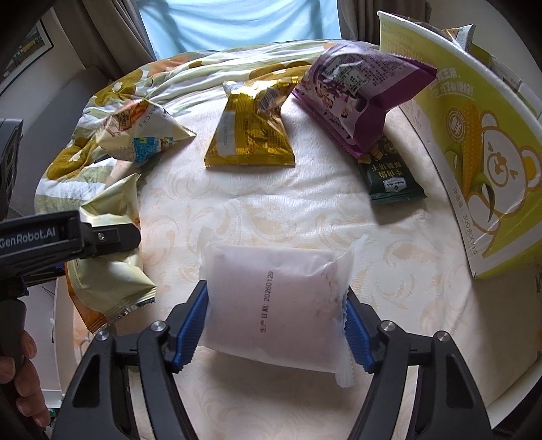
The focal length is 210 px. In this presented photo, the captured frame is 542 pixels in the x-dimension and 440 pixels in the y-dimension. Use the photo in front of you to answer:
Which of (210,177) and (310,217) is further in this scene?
(210,177)

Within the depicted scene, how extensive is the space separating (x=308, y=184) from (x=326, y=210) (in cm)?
2.8

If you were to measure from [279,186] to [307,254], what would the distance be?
82 mm

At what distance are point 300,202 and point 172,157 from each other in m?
0.166

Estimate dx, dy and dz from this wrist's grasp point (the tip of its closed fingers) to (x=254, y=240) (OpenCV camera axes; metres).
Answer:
(-0.015, -0.030, 0.028)

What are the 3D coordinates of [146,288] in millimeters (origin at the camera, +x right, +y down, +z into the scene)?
(-81, 37, 112)

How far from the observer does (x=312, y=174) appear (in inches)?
6.82

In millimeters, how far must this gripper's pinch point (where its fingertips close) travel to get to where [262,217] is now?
60

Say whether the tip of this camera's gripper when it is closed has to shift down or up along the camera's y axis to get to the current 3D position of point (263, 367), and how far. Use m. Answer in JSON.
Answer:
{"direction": "down", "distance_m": 0.056}

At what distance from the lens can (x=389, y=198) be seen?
146mm

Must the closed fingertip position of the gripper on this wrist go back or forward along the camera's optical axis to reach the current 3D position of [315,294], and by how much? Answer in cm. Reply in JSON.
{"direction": "back", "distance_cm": 2.8}

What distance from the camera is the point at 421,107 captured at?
5.72 inches

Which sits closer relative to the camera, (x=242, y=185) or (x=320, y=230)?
(x=320, y=230)

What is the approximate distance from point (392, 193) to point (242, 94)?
162mm

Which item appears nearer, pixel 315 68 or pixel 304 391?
pixel 304 391

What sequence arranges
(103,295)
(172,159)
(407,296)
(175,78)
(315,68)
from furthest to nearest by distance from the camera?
1. (175,78)
2. (172,159)
3. (315,68)
4. (407,296)
5. (103,295)

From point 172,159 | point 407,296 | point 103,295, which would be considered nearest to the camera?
point 103,295

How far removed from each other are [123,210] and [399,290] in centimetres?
21.4

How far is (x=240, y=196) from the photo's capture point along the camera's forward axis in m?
0.176

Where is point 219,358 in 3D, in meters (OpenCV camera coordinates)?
(-0.038, 0.091, 0.125)

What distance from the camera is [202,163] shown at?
0.201m

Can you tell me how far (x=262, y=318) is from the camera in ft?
0.334

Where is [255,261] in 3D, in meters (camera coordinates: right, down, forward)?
(-0.010, 0.017, 0.114)

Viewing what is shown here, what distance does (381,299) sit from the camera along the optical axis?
0.404 feet

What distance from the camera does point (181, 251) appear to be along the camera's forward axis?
163 millimetres

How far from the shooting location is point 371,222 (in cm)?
14.7

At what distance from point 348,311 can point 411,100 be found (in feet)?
0.760
